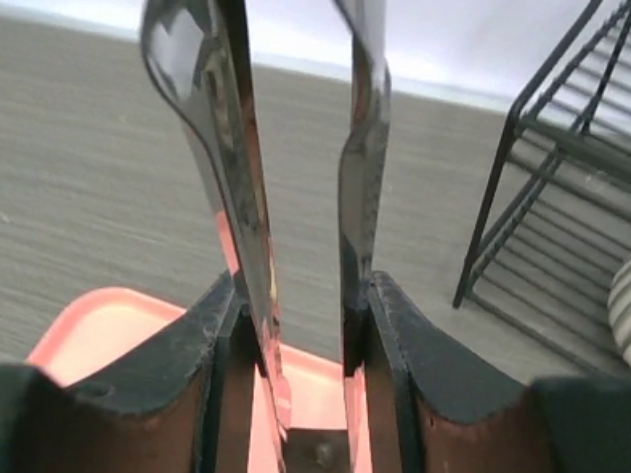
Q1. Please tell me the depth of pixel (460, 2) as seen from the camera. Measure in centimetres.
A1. 50.9 centimetres

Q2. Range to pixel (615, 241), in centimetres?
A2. 44.1 centimetres

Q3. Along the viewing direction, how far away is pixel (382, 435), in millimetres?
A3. 97 millimetres

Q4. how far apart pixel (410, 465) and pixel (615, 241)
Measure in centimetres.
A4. 42.5 centimetres

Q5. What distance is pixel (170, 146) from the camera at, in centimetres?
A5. 51.3 centimetres

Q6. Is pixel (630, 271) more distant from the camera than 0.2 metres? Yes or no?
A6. Yes

